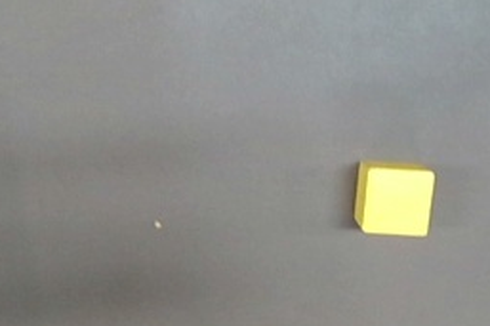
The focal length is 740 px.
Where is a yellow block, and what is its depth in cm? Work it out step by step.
Pixel: (397, 201)
Endpoints: (391, 236), (396, 164)
Apparent span = sqrt((396 - 391)**2 + (236 - 164)**2) = 72 px
Actual span ~ 5.4 cm
Depth = focal length * actual span / apparent span = 740 * 5.4 / 72 = 55.5 cm
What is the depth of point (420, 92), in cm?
57.7
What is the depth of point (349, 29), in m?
0.566
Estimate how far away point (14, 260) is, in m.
0.628
